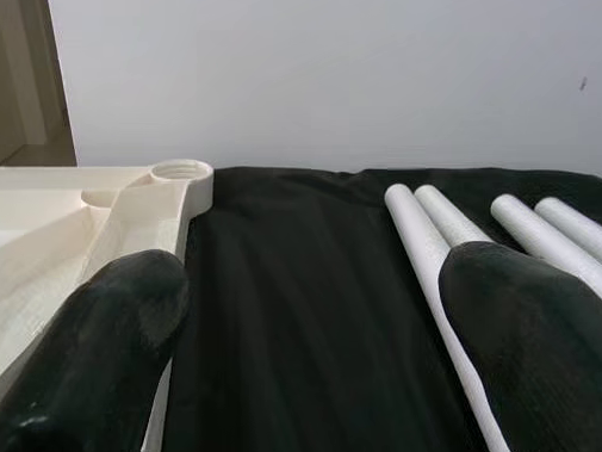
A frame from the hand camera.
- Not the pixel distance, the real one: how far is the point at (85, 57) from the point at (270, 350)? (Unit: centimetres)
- Just about 34.7 centimetres.
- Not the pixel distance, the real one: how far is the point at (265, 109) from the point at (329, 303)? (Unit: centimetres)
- Just about 25.9 centimetres.
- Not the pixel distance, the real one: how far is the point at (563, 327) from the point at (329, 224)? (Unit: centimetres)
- Just about 34.4 centimetres.
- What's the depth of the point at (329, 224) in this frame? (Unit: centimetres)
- The point at (329, 224) sits about 41.0 centimetres away.
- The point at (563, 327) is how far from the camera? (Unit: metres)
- About 0.067 metres.
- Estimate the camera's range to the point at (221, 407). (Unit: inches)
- It's about 9.1 inches away.
